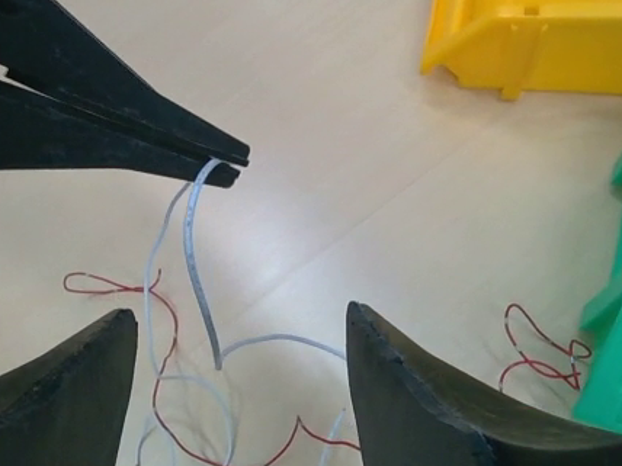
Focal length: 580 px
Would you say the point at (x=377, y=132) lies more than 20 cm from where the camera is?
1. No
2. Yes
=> 2
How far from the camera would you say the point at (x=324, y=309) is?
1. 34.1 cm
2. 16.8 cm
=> 1
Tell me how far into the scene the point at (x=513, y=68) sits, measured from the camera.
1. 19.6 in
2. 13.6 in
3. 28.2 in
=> 2
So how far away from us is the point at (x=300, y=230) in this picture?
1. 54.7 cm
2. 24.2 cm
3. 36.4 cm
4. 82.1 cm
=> 3
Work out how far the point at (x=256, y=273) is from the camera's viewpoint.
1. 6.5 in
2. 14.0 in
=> 2
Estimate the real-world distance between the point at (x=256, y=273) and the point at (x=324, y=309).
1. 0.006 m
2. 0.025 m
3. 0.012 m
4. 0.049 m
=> 4
